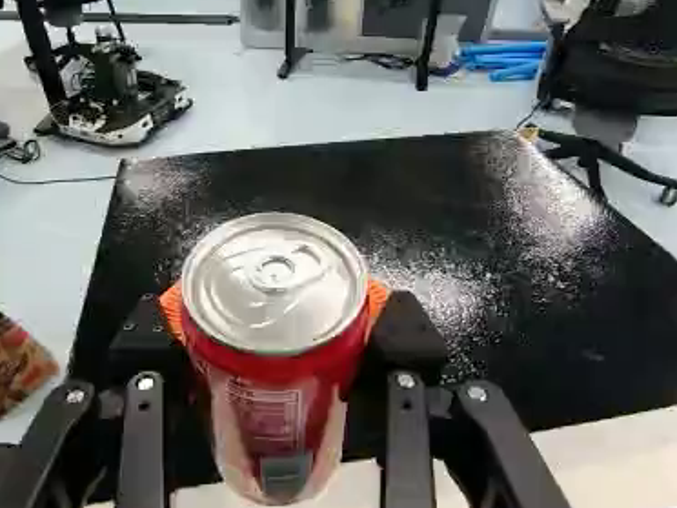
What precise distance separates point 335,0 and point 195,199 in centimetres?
285.3

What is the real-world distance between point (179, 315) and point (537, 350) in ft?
0.822

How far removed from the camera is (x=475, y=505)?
130 mm

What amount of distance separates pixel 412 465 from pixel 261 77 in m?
2.876

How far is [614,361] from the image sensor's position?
1.029 feet

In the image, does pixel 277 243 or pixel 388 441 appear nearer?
pixel 388 441

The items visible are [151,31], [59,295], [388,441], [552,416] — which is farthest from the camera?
[151,31]

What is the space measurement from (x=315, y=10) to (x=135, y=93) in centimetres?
144.1

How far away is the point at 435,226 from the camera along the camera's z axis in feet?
1.313

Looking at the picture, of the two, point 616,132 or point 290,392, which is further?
point 616,132

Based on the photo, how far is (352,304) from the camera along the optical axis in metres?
0.128

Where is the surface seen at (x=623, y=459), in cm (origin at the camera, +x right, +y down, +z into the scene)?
(14.8, 10.7, 26.6)

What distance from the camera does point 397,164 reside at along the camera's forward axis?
1.545 ft

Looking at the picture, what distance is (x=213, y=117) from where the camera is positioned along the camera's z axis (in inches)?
87.97

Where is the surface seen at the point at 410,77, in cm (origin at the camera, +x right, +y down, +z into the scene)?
(46.5, -115.7, 283.7)

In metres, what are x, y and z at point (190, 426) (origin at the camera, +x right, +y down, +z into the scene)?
(-0.085, 0.098, 0.250)

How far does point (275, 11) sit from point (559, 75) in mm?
1996

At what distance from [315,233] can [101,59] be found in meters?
2.215

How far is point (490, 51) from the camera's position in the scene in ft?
9.481

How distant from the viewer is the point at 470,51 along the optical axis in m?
2.882

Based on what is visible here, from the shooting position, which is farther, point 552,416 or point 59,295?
point 59,295

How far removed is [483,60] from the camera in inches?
112.33

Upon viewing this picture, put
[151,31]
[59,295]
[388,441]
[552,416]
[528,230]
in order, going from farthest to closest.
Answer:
[151,31]
[59,295]
[528,230]
[552,416]
[388,441]
